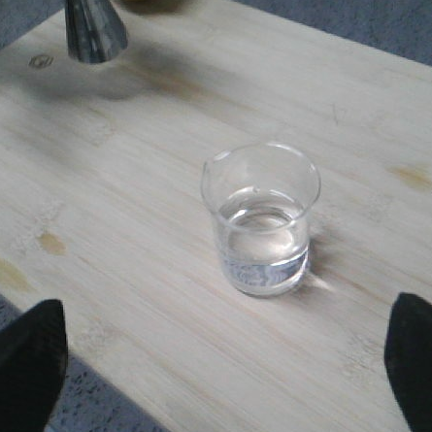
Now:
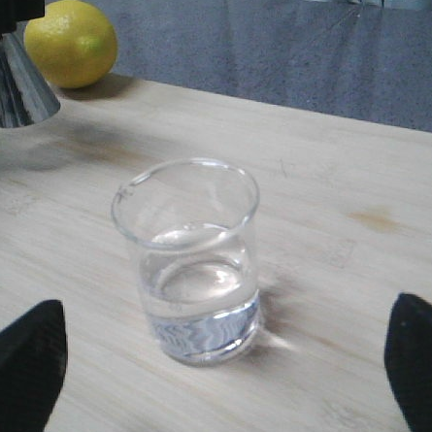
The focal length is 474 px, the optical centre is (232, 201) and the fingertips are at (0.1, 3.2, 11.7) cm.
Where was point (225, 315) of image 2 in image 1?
[282, 263]
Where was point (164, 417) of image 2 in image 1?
[233, 334]
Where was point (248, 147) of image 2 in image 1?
[303, 85]
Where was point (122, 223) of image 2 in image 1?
[206, 195]
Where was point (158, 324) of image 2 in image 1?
[228, 263]
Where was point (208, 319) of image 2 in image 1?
[268, 266]
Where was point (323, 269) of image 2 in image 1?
[362, 222]
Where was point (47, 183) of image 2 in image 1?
[121, 115]
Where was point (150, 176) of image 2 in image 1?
[229, 154]
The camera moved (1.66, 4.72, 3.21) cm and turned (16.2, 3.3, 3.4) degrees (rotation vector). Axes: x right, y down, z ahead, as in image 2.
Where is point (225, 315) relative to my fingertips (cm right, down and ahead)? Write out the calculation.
In image 1: (282, 263)
Lens distortion: small
Without the rotation = (282, 263) rotated by (-16.2, -3.3, -3.4) degrees = (265, 405)
Shift in y = 405 - 315 = 90 px
Pixels from centre = 405 - 201 = 204 px
Depth = (focal length · move down - pixels from centre · move ahead) / shift = (474 · 4.72 - 204 · 3.21) / 90 = (2237.28 - 654.84) / 90 = 1582.44 / 90 = 17.6 cm
Right of the camera = (x - centre x) · depth / focal length = (225 - 232) · 17.6 / 474 = -0.3 cm
Down from the camera = (y - centre y) · depth / focal length = (315 - 201) · 17.6 / 474 = 4.2 cm
From the fingertips = (right, down, depth) - fingertips = (-0.3, 4.2, 17.6) - (0.1, 3.2, 11.7) = (-0.4, 1.0, 5.9) cm
Between the fingers? no
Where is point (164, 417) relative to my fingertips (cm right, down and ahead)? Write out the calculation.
In image 1: (233, 334)
Lens distortion: small
Without the rotation = (233, 334) rotated by (-16.2, -3.3, -3.4) degrees = (217, 496)
Shift in y = 496 - 417 = 79 px
Pixels from centre = 496 - 201 = 295 px
Depth = (focal length · move down - pixels from centre · move ahead) / shift = (474 · 4.72 - 295 · 3.21) / 79 = (2237.28 - 946.95) / 79 = 1290.33 / 79 = 16.3 cm
Right of the camera = (x - centre x) · depth / focal length = (164 - 232) · 16.3 / 474 = -2.3 cm
Down from the camera = (y - centre y) · depth / focal length = (417 - 201) · 16.3 / 474 = 7.4 cm
From the fingertips = (right, down, depth) - fingertips = (-2.3, 7.4, 16.3) - (0.1, 3.2, 11.7) = (-2.4, 4.2, 4.6) cm
Between the fingers? no
